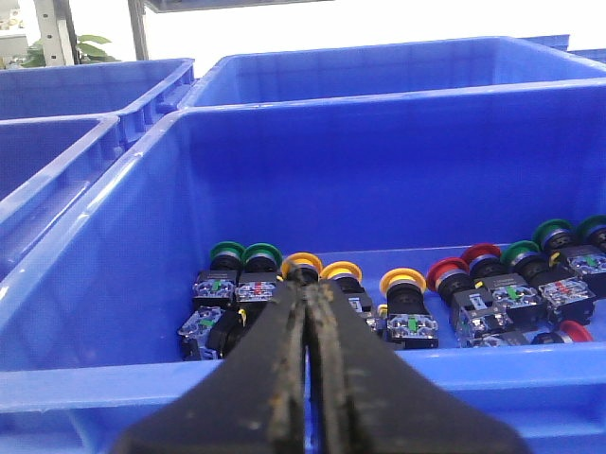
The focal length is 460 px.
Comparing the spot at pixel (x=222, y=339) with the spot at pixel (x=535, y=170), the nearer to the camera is the spot at pixel (x=222, y=339).
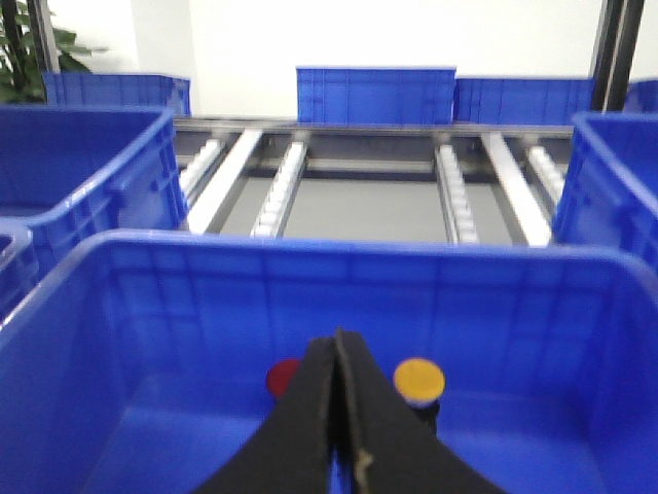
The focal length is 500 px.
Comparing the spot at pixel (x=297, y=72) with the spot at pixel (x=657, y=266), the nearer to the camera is the spot at pixel (x=657, y=266).
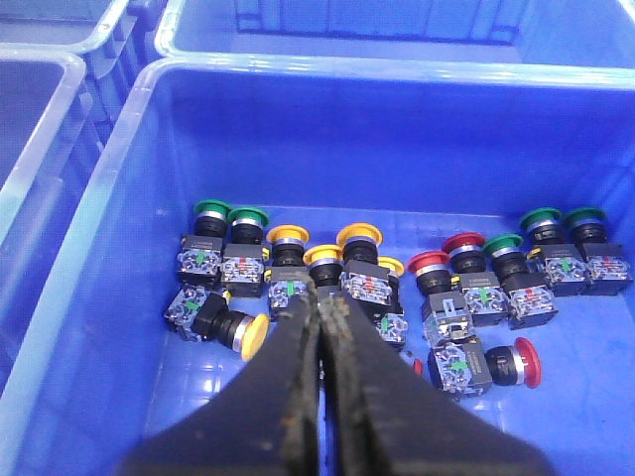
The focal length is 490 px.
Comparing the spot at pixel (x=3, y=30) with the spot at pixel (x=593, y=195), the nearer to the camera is the spot at pixel (x=593, y=195).
